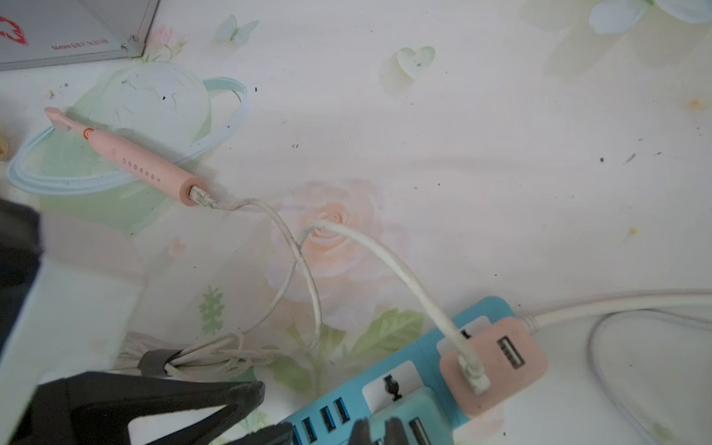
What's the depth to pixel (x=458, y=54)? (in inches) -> 11 in
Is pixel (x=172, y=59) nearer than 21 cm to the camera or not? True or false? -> false
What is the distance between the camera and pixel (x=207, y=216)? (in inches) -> 11 in
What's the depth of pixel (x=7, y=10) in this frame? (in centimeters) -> 35 cm
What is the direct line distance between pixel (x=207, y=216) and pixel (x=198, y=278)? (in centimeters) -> 5 cm
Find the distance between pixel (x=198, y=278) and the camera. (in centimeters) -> 25 cm
